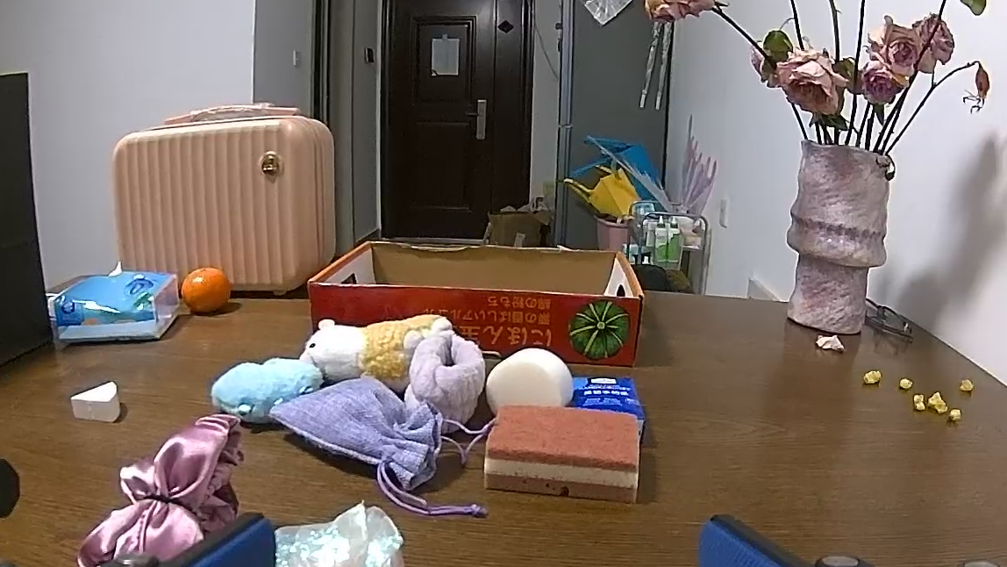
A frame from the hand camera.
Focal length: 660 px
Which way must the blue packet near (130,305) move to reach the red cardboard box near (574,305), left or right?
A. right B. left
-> A
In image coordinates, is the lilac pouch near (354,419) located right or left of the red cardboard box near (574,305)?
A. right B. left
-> B
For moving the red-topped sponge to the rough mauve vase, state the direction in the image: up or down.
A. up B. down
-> A
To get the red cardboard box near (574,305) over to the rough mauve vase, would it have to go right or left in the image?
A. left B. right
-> B
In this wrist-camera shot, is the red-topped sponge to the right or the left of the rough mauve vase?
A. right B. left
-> B
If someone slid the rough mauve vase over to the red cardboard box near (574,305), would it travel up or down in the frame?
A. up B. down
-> B
